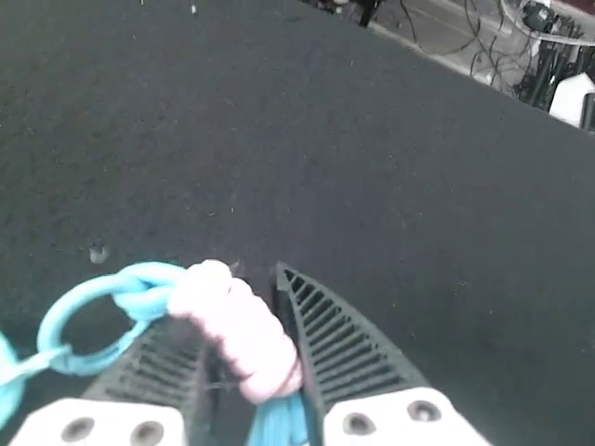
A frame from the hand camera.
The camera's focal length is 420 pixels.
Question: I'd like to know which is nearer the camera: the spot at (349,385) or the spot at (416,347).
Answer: The spot at (349,385)

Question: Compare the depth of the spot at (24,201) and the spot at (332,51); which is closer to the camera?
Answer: The spot at (24,201)

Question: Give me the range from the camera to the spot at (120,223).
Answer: Approx. 27.3 cm

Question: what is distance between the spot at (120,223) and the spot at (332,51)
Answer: Approx. 20.6 cm

